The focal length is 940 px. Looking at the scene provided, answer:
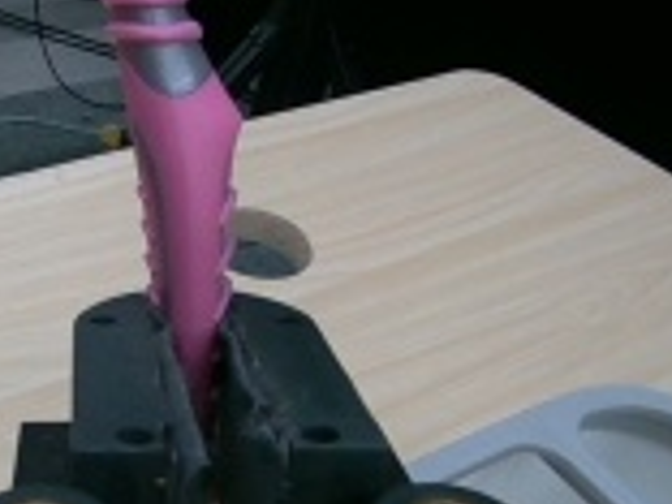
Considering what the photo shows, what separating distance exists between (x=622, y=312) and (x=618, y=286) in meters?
0.019

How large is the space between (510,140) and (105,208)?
9.50 inches

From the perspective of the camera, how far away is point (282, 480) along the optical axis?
2.98 inches

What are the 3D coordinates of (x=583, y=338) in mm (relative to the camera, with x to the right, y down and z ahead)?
(98, 36, 418)

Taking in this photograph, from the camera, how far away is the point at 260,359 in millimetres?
90

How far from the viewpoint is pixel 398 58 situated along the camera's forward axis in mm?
1394

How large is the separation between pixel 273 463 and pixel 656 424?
14.4 centimetres

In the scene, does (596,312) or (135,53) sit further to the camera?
(596,312)

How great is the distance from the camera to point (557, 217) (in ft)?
1.614

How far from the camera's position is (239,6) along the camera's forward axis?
1521 mm

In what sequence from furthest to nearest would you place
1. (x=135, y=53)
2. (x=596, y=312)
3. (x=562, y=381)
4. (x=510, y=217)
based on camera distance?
(x=510, y=217) > (x=596, y=312) > (x=562, y=381) > (x=135, y=53)

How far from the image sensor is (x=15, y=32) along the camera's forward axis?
1.849m

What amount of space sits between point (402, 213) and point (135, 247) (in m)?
0.136

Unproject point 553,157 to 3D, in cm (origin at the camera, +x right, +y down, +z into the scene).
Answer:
(11.1, -4.9, 54.0)

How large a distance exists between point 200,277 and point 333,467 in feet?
0.085

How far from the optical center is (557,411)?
19.7 centimetres

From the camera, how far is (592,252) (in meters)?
0.473

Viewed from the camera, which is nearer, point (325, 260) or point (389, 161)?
point (325, 260)

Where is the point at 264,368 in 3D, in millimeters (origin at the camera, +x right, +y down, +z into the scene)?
(-7, 11, 89)

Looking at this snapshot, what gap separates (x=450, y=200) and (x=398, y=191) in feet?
0.083

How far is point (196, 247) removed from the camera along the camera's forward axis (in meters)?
0.092

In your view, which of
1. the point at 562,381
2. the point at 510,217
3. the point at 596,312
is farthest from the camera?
the point at 510,217

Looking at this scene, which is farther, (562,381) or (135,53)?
(562,381)
